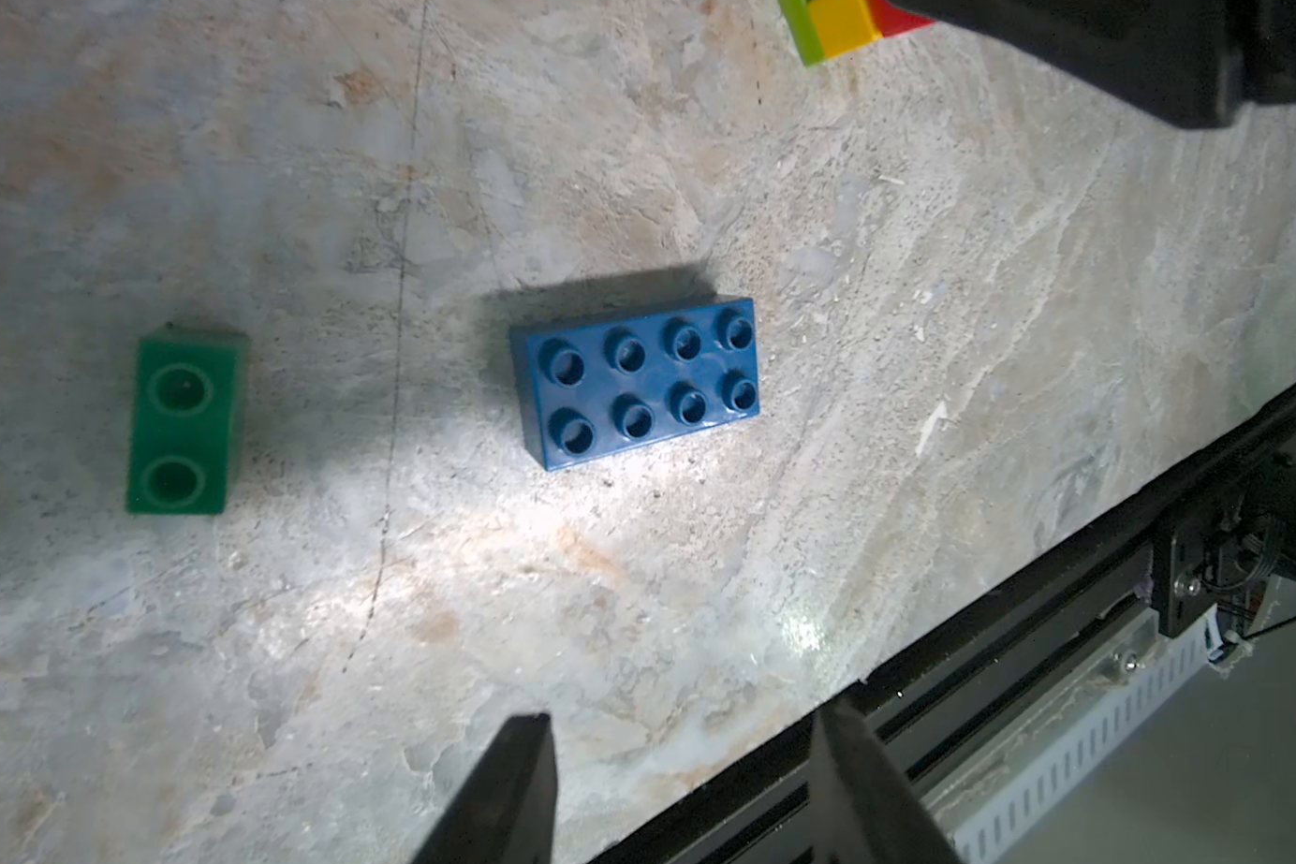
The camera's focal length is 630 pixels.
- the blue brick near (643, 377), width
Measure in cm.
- 3.1cm.
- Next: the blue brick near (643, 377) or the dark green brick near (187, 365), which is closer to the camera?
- The dark green brick.
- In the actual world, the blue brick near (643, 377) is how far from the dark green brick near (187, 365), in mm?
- 92mm.
